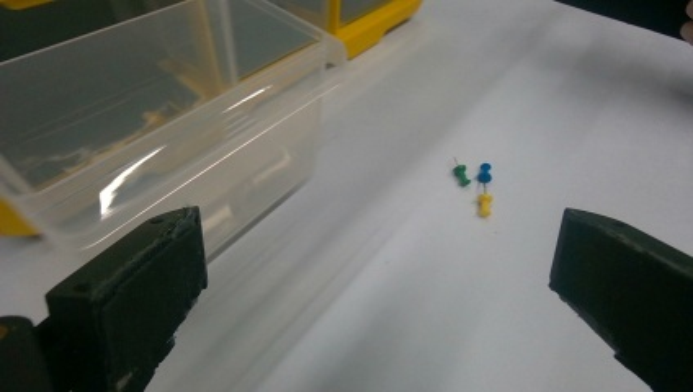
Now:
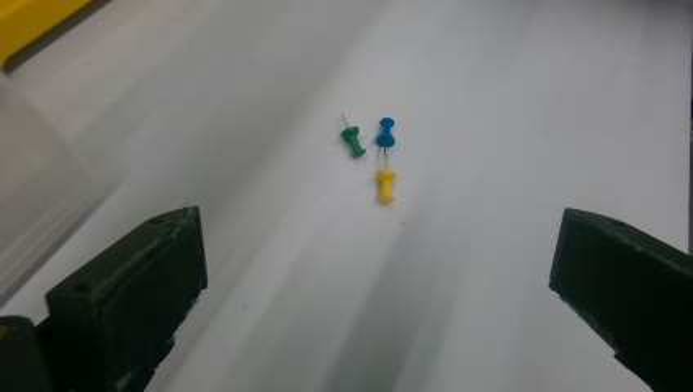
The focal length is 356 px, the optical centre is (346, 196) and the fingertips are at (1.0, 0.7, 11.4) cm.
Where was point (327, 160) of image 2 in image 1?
[441, 186]
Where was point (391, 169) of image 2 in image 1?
[489, 194]
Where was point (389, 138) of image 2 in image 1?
[487, 176]
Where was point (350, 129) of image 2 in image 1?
[460, 167]
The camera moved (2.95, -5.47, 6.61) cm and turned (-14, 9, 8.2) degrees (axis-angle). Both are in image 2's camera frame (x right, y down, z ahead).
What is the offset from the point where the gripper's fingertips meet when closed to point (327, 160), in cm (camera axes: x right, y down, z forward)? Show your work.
Same point in image 1: (441, 186)
Lens distortion: small
With the camera's turn undone = (441, 186) rotated by (14, -9, -8.2) degrees = (377, 88)
Disparity in y = 88 - 160 = -72 px
Pixels from centre = 88 - 196 = -108 px
Depth = (focal length * move down - pixels from centre * move ahead) / disparity = (356 * (-5.47) - (-108) * 6.61) / (-72) = (-1947.32 - (-713.88)) / (-72) = -1233.44 / (-72) = 17.1 cm
Right of the camera = (x - centre x) * depth / focal length = (327 - 346) * 17.1 / 356 = -0.9 cm
Down from the camera = (y - centre y) * depth / focal length = (160 - 196) * 17.1 / 356 = -1.7 cm
From the fingertips = (right, down, depth) - fingertips = (-0.9, -1.7, 17.1) - (1.0, 0.7, 11.4) = (-1.9, -2.4, 5.7) cm
Between the fingers? no
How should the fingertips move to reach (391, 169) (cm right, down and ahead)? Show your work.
Same point in image 1: (489, 194)
Lens distortion: small
With the camera's turn undone = (489, 194) rotated by (14, -9, -8.2) degrees = (424, 91)
Disparity in y = 91 - 169 = -78 px
Pixels from centre = 91 - 196 = -105 px
Depth = (focal length * move down - pixels from centre * move ahead) / disparity = (356 * (-5.47) - (-105) * 6.61) / (-78) = (-1947.32 - (-694.05)) / (-78) = -1253.27 / (-78) = 16.1 cm
Right of the camera = (x - centre x) * depth / focal length = (391 - 346) * 16.1 / 356 = 2.0 cm
Down from the camera = (y - centre y) * depth / focal length = (169 - 196) * 16.1 / 356 = -1.2 cm
From the fingertips = (right, down, depth) - fingertips = (2.0, -1.2, 16.1) - (1.0, 0.7, 11.4) = (1.0, -1.9, 4.7) cm
Between the fingers? no
